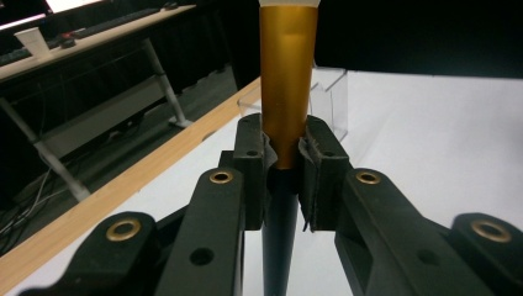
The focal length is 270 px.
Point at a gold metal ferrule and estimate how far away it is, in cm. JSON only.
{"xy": [288, 21], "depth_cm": 7.8}
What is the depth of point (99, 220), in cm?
33.4
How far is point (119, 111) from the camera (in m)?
1.596
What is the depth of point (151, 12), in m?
1.421
